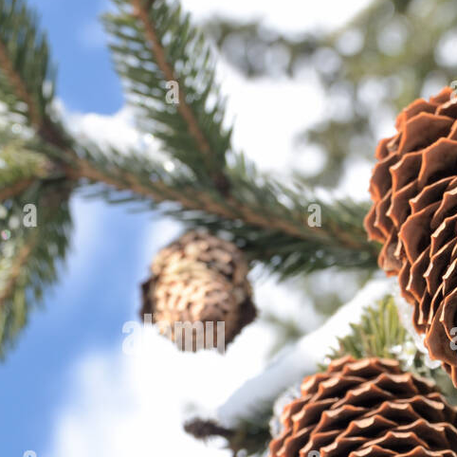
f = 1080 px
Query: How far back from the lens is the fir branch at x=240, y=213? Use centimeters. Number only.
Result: 32.7
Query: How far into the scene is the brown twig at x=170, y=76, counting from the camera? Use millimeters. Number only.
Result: 311
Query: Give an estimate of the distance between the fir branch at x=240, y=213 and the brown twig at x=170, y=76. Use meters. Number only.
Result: 0.046
